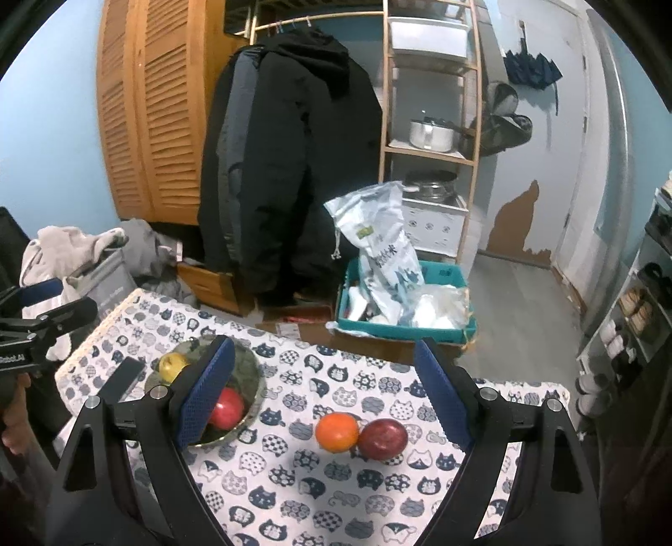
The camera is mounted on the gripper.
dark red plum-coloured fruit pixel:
382,439
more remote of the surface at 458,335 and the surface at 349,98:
surface at 349,98
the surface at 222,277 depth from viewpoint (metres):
0.966
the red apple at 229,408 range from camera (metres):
0.340
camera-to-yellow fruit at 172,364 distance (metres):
0.391
